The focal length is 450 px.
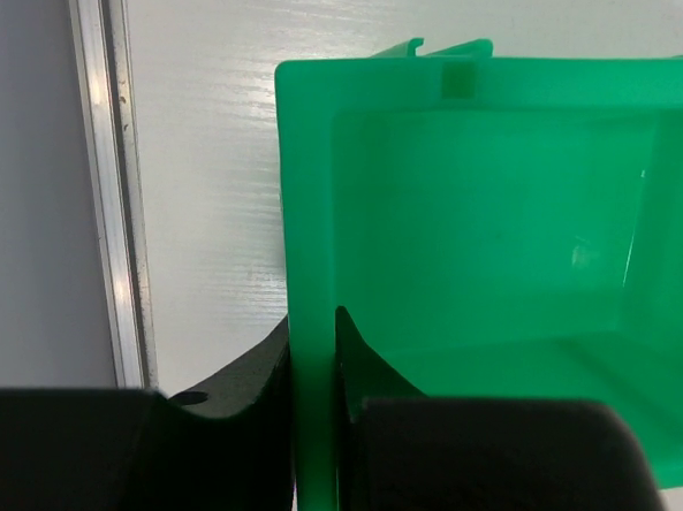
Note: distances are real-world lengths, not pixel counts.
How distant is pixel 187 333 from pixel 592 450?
0.207 meters

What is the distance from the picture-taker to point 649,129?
0.648ft

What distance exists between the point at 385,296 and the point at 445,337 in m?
0.037

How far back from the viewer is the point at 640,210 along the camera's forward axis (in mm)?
207

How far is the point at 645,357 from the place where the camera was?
206 mm

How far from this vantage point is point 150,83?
0.617 ft

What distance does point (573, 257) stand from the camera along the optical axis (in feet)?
0.690

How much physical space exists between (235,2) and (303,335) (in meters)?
0.145

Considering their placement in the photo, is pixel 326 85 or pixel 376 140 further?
pixel 376 140

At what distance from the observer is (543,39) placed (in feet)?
0.602

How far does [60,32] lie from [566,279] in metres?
0.247

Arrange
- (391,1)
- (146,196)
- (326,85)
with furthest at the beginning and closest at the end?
(146,196)
(391,1)
(326,85)

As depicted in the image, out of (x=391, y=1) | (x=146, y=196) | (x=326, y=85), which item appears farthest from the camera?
(x=146, y=196)

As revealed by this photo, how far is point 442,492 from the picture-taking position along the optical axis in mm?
30

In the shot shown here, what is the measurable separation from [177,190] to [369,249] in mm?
89

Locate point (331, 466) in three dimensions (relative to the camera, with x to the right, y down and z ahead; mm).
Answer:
(-3, 54, 113)

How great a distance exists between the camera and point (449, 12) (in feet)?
0.592

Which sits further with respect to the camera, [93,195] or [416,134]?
[93,195]

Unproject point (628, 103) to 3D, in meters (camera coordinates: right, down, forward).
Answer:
(0.061, -0.033, 0.096)

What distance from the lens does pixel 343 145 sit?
0.601 ft

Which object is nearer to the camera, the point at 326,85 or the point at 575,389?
the point at 326,85

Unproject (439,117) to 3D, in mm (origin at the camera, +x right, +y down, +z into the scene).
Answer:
(40, -56, 186)

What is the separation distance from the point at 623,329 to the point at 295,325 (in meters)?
0.193
